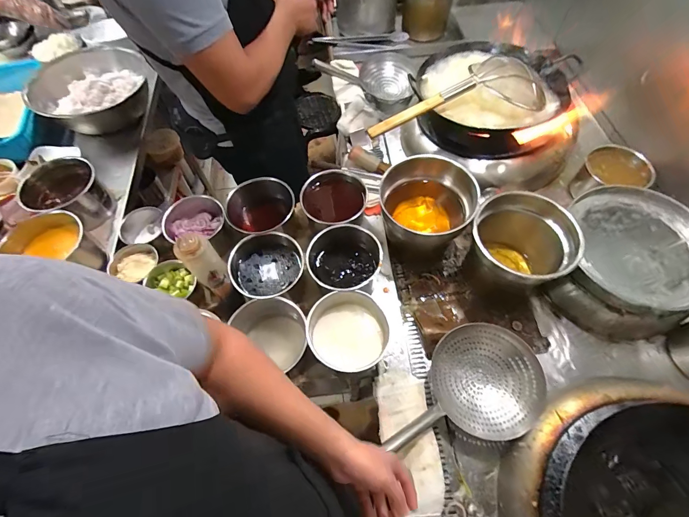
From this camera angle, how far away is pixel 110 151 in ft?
3.245

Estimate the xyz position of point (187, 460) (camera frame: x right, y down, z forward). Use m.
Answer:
(-0.106, 0.136, 0.228)

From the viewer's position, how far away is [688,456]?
54.2 centimetres

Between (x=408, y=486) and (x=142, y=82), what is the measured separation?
121.5cm

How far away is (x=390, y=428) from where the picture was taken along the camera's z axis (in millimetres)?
682

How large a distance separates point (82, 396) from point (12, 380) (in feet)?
0.110

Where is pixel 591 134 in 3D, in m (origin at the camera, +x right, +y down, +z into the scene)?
(0.725, -0.363, 0.988)

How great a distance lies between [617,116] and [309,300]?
47.87 inches

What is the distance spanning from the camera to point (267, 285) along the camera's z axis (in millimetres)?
801

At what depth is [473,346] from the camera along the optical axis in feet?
2.575

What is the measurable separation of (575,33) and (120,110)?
66.10 inches

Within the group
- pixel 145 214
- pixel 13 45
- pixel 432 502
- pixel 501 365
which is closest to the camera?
pixel 432 502

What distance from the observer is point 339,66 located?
1226 mm

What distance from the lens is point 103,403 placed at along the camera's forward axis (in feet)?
0.672

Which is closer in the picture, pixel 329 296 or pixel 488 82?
pixel 329 296

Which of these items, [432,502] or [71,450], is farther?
[432,502]

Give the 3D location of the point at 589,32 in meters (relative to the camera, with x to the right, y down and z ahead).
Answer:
(0.952, -0.879, 1.314)

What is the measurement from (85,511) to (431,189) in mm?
830

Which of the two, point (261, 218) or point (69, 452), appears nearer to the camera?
point (69, 452)

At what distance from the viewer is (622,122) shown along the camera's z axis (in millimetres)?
1154

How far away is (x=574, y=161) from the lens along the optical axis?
3.315 ft

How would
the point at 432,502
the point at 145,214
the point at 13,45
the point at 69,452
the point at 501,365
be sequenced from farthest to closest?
the point at 13,45
the point at 145,214
the point at 501,365
the point at 432,502
the point at 69,452

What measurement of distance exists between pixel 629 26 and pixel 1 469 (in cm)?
190.4
